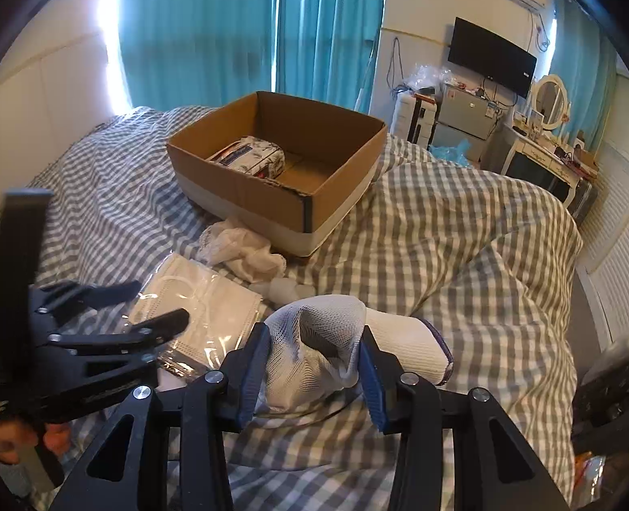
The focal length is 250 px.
Which one is closer up, point (x=329, y=446) or point (x=182, y=250)?
a: point (x=329, y=446)
b: point (x=182, y=250)
a: point (x=329, y=446)
Any idea how far point (x=364, y=252) is from point (x=182, y=250)?
a: 465 mm
b: 1013 mm
c: 214 mm
c: 214 mm
how far is point (x=329, y=446) from point (x=371, y=168) in real life
a: 1882 mm
b: 1020 mm
c: 300 mm
d: 553 mm
c: 300 mm
Find the depth of point (x=364, y=252).
a: 440 mm
b: 286 mm
b: 286 mm
Roughly how far is point (x=274, y=438) from point (x=337, y=125) in the actual scene?
a: 691 mm
b: 2394 mm
c: 371 mm
d: 1286 mm
c: 371 mm
Estimate how far from the lens point (x=239, y=62) is.
a: 337 mm
b: 540 mm
c: 1387 mm
d: 865 mm
c: 1387 mm
When you look at this picture and think about how far things are from the camera, which would you say is nearer, point (x=274, y=438) or point (x=371, y=168)?
a: point (x=274, y=438)
b: point (x=371, y=168)
a: point (x=274, y=438)
